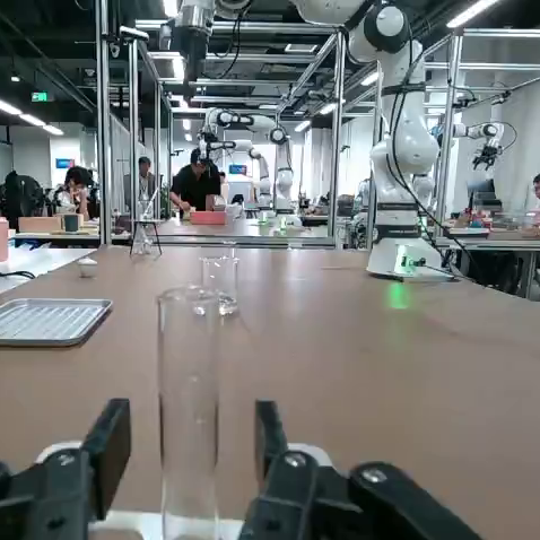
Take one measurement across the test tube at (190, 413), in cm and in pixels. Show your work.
Actual size ≈ 1.8 cm
Endpoints: (160, 413), (218, 414)
Apparent size = sqrt((218 - 160)^2 + (414 - 413)^2) = 58 px
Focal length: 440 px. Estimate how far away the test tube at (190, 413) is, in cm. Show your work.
Distance = focal length * actual size / apparent size = 440 * 1.8 / 58 = 13.7 cm
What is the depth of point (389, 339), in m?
0.676
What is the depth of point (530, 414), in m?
0.439
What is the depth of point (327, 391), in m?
0.487
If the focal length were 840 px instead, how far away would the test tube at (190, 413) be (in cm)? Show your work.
Distance = focal length * actual size / apparent size = 840 * 1.8 / 58 = 26.1 cm
